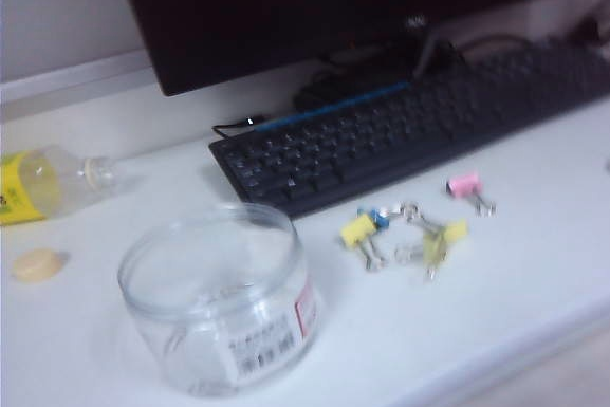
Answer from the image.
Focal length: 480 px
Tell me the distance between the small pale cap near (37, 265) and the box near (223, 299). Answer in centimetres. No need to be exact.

Around 23 cm.

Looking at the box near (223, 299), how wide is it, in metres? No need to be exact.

Around 0.10 m.

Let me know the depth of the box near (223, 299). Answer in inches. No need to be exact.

Around 9 in.

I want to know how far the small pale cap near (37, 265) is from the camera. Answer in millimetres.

Around 376 mm.

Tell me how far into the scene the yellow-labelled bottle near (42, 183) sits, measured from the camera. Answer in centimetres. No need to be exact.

Around 44 cm.

